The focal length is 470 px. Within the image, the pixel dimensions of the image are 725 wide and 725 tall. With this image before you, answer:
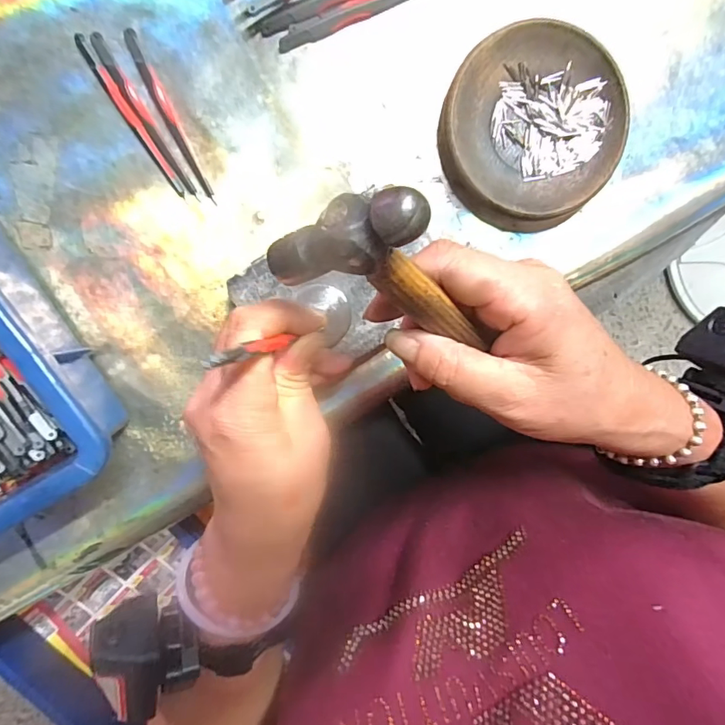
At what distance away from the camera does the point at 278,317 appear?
0.647ft

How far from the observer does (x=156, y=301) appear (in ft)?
1.004

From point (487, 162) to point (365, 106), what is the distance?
8.4 centimetres

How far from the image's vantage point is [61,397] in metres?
0.242

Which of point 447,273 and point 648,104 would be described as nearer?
point 447,273

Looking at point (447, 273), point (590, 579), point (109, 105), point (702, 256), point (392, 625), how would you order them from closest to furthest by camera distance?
1. point (447, 273)
2. point (590, 579)
3. point (392, 625)
4. point (109, 105)
5. point (702, 256)

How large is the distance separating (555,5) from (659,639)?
0.353m

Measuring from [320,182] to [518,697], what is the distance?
29.5 cm

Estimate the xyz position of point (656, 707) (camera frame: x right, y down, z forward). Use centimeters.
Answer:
(11.1, 13.0, 17.6)

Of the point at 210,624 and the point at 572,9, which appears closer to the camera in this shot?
the point at 210,624

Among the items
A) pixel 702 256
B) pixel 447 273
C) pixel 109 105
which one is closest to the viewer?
pixel 447 273

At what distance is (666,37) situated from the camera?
11.48 inches

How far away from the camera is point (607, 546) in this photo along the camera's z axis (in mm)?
224

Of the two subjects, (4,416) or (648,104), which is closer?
(4,416)

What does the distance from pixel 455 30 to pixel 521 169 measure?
0.095 m

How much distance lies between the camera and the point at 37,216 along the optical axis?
29.2 centimetres

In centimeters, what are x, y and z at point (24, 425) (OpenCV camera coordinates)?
(-19.2, 3.6, 27.1)

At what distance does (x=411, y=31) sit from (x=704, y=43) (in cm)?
19.0

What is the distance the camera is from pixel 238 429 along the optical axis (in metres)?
0.192

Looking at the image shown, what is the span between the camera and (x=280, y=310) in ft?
0.650

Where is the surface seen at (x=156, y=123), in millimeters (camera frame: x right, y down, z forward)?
(-126, -147, 287)

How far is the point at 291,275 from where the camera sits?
0.571ft

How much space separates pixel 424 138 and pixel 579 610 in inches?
10.89
